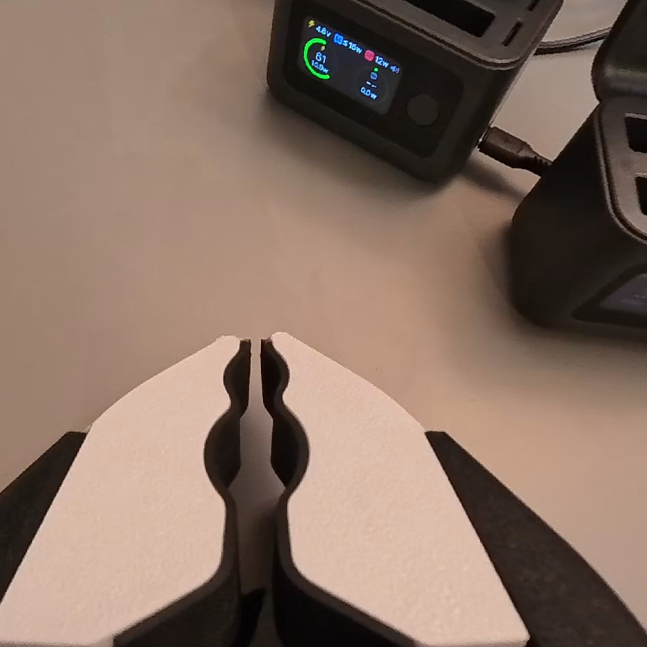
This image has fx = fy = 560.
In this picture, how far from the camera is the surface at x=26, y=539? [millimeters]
69
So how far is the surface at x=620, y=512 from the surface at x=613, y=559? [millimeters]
14
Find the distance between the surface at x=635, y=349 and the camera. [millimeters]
189
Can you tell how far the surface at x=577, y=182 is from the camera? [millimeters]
161
